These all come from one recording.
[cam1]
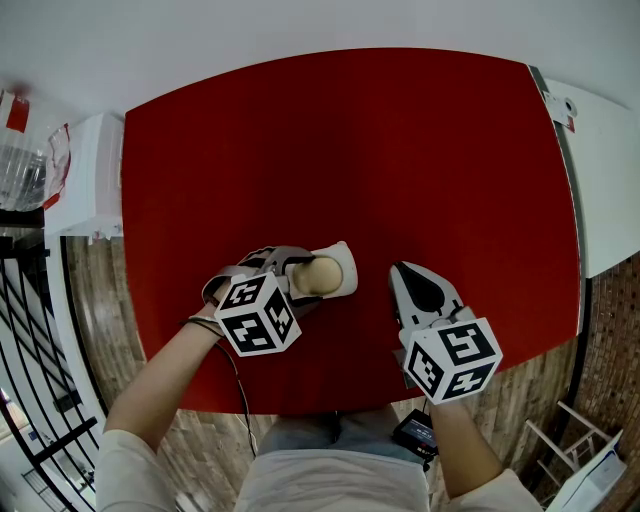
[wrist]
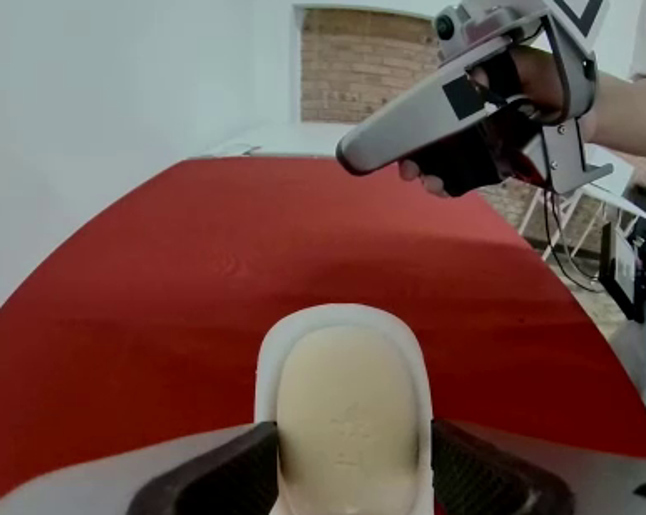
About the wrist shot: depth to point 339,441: 2.8 inches.
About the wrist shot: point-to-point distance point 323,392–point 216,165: 27.0 inches.
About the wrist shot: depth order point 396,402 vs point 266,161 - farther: Point 266,161.
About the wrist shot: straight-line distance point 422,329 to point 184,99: 34.8 inches.
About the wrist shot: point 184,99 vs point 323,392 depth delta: 23.7 inches.
